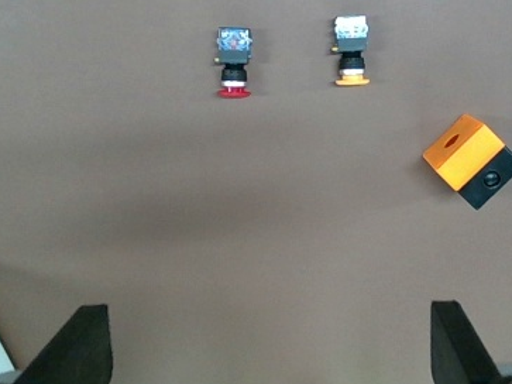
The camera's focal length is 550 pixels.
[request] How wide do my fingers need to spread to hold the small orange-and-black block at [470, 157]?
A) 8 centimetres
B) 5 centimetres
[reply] A
